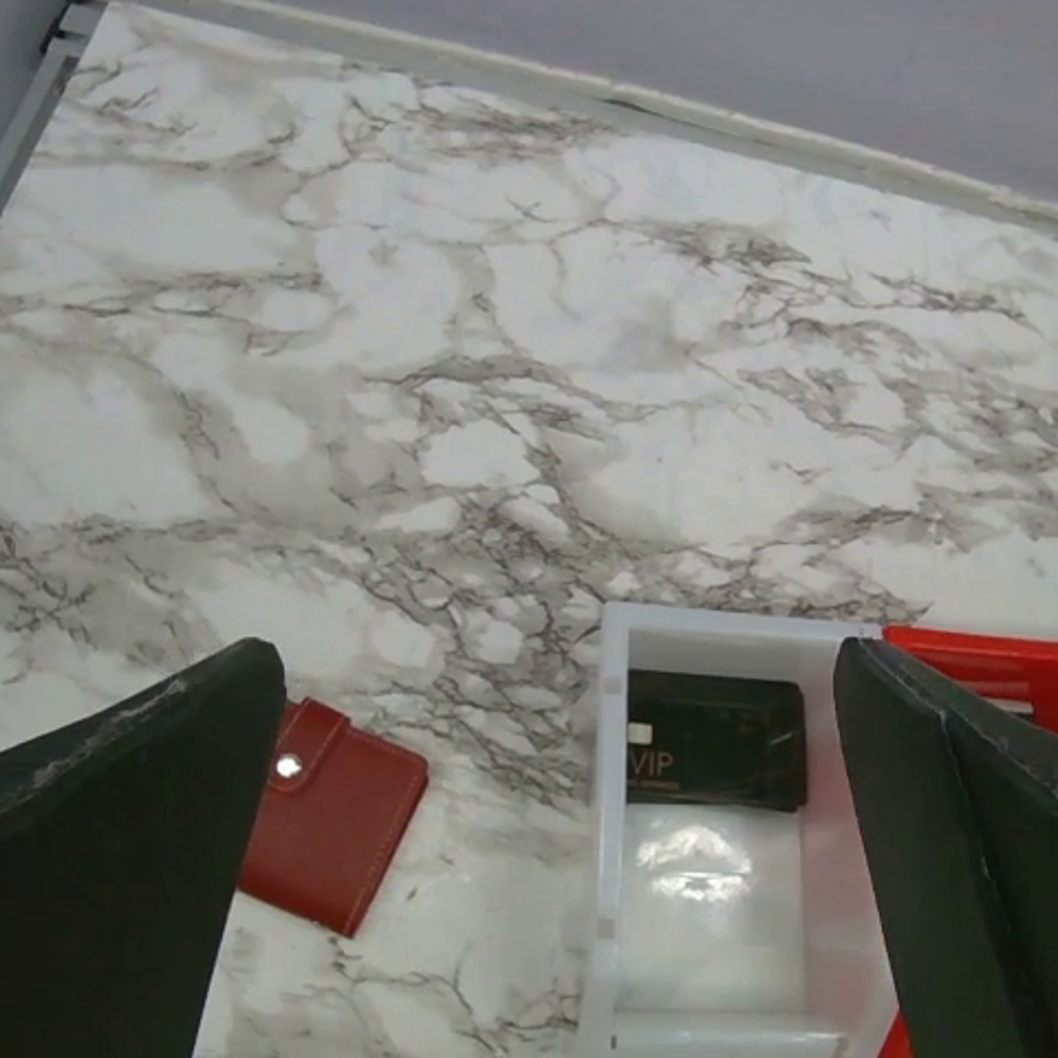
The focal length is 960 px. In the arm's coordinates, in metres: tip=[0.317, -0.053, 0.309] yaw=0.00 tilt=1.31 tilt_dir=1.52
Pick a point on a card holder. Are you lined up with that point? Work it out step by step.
Card holder: at (342, 792)
Spot straight below the gripper: (456, 868)
Offset right in the image ~ -0.050 m
Offset up in the image ~ 0.027 m
Image right, in the arm's axes = (cos(yaw), sin(yaw)) = (cos(0.00), sin(0.00)) = (1.000, 0.000)
Image up, in the arm's axes = (-sin(yaw), cos(yaw)) = (0.000, 1.000)
Move = offset right * image right + offset up * image up = -0.050 * (1.000, 0.000) + 0.027 * (0.000, 1.000) = (-0.050, 0.027) m
Target = tip + move = (0.317, -0.053) + (-0.050, 0.027) = (0.267, -0.026) m
Length of the move = sqrt((-0.050)**2 + 0.027**2) = 0.057 m
Lined up (within 0.02 m)? 0.057 >= 0.02, so no
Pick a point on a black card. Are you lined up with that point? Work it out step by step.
Black card: at (713, 732)
Spot straight below the gripper: (456, 868)
Offset right in the image ~ 0.111 m
Offset up in the image ~ 0.058 m
Image right, in the arm's axes = (cos(yaw), sin(yaw)) = (cos(0.00), sin(0.00)) = (1.000, 0.000)
Image up, in the arm's axes = (-sin(yaw), cos(yaw)) = (0.000, 1.000)
Move = offset right * image right + offset up * image up = 0.111 * (1.000, 0.000) + 0.058 * (0.000, 1.000) = (0.111, 0.058) m
Target = tip + move = (0.317, -0.053) + (0.111, 0.058) = (0.428, 0.005) m
Length of the move = sqrt(0.111**2 + 0.058**2) = 0.125 m
Lined up (within 0.02 m)? 0.125 >= 0.02, so no
